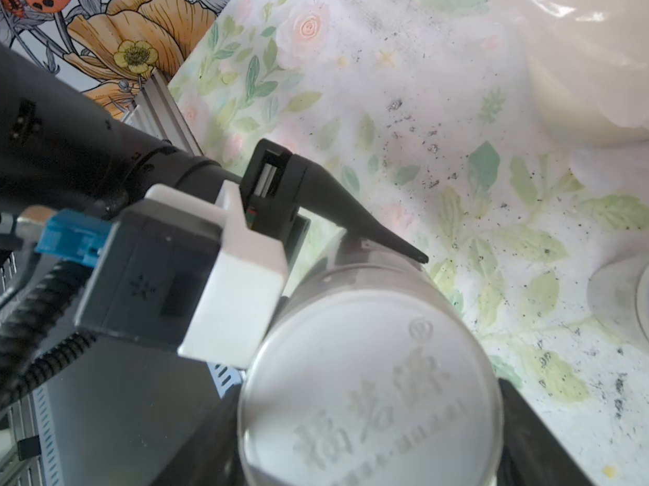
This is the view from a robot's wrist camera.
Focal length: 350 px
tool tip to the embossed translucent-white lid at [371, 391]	0.6 in
